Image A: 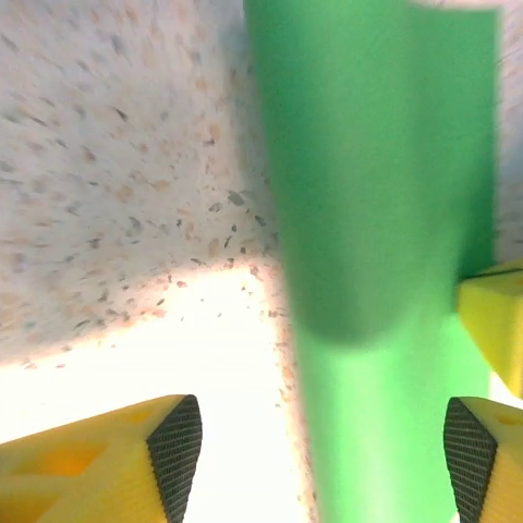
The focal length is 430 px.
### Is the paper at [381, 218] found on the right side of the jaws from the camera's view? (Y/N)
Y

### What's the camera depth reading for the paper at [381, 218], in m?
0.119 meters

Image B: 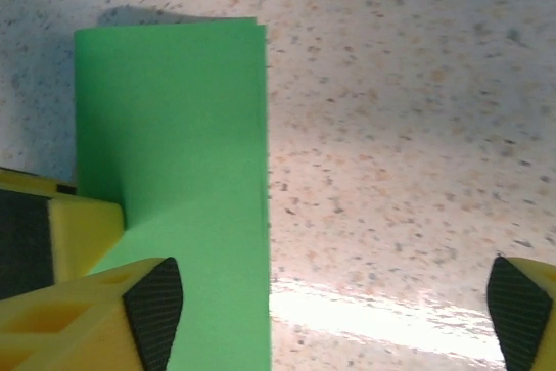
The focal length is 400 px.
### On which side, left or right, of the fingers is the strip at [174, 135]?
Left

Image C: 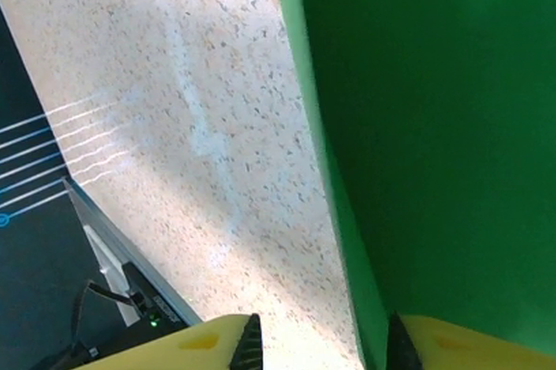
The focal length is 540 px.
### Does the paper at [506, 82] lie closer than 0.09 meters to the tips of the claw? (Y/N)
Y

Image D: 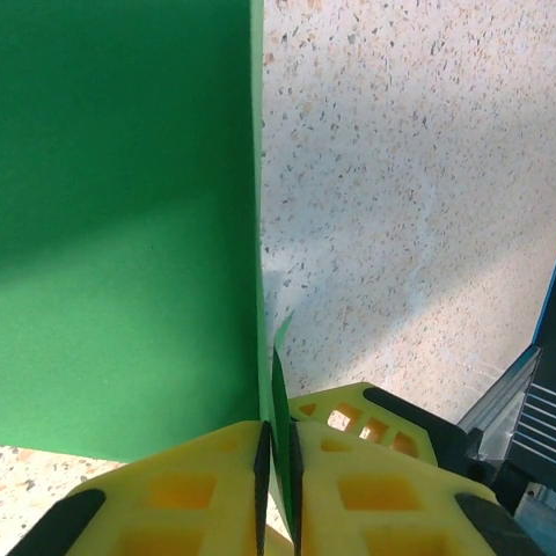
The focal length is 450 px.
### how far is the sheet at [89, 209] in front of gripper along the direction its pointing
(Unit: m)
0.042 meters

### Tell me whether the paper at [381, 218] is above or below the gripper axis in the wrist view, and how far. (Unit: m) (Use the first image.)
Up by 0.029 meters

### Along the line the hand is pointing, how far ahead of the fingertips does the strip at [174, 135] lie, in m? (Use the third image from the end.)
0.093 meters

